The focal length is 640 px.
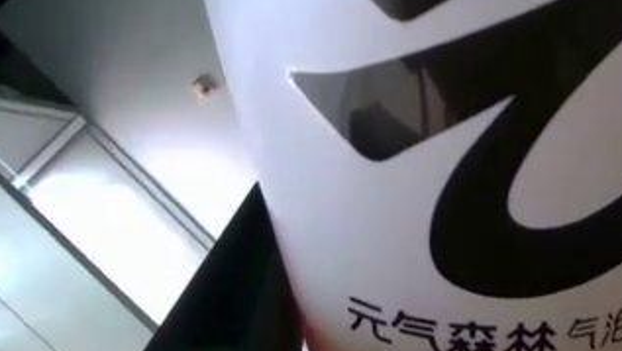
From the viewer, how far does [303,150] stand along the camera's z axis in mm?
70

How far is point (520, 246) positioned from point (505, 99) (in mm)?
17

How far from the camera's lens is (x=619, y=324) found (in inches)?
2.82

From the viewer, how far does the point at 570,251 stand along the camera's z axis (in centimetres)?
6.5

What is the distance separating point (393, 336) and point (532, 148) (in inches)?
1.22

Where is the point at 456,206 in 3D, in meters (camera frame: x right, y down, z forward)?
(0.015, 0.003, 0.064)

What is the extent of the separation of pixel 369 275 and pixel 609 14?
38 millimetres

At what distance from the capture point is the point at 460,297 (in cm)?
7.1

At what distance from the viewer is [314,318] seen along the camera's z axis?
8.7cm

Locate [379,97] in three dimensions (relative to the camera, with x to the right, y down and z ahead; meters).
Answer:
(0.007, -0.007, 0.060)

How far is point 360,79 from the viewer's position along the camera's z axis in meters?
0.06

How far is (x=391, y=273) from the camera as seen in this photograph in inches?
2.83

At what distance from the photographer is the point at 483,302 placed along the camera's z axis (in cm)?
7.0

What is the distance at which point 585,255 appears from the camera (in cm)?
6.5

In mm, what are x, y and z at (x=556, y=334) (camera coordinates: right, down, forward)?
(29, 19, 72)
